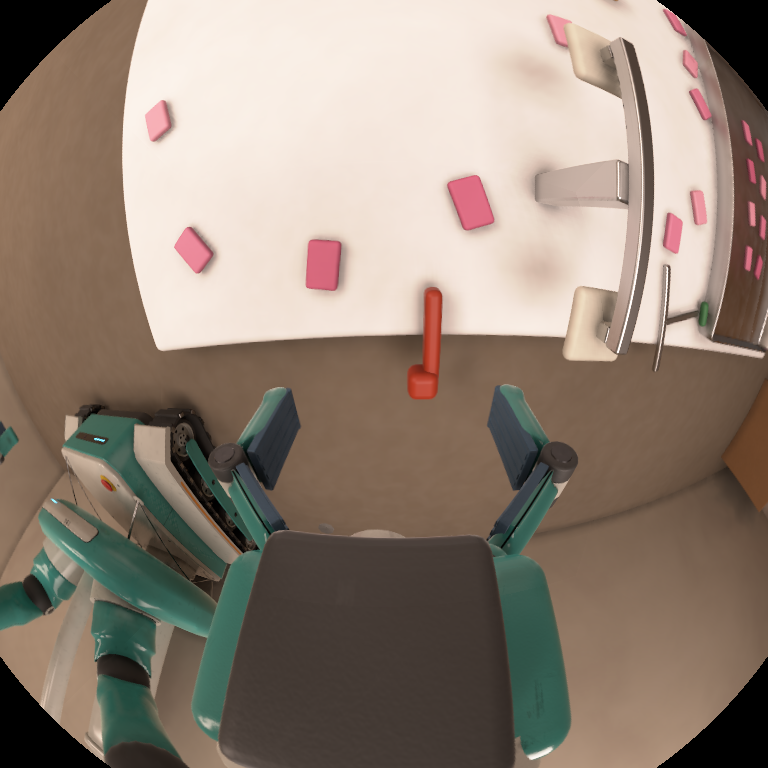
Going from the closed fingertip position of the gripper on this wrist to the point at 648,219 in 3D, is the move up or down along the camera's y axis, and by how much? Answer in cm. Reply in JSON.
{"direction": "up", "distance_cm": 13.0}

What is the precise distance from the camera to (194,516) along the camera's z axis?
485 millimetres

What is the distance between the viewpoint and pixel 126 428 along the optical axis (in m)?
0.410

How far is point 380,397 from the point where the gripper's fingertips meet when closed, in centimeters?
34.5

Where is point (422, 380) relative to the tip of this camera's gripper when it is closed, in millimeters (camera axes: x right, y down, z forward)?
(42, -15, 204)

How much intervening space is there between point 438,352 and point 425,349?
0.016m

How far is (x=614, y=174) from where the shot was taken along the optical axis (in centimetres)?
11.9

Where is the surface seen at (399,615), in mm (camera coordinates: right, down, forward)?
(2, 26, 24)

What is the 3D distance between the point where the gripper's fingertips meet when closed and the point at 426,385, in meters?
0.211

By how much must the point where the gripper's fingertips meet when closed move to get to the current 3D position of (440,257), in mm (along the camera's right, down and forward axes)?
(61, -157, 165)

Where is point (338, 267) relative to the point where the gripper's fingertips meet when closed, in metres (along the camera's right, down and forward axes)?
(-0.056, -0.144, 0.167)

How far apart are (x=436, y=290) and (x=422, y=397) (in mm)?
132

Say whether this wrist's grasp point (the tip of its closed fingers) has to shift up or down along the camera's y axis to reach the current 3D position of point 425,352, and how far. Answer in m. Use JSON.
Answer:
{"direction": "up", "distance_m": 0.048}

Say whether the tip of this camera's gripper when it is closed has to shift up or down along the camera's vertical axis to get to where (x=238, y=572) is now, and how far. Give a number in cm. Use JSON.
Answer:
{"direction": "down", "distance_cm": 2.9}

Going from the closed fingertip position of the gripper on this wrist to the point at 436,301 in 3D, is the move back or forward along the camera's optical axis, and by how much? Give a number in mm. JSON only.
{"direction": "forward", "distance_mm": 160}

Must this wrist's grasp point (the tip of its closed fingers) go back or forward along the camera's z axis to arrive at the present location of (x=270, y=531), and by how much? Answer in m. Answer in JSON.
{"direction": "back", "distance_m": 0.064}

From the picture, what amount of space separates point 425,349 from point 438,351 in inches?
0.62

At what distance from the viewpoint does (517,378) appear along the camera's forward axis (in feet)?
1.481

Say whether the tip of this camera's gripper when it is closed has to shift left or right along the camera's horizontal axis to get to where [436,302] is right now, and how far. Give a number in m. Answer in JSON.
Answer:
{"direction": "right", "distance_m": 0.053}

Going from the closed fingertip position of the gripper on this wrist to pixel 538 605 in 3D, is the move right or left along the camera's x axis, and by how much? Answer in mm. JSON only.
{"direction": "right", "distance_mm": 25}
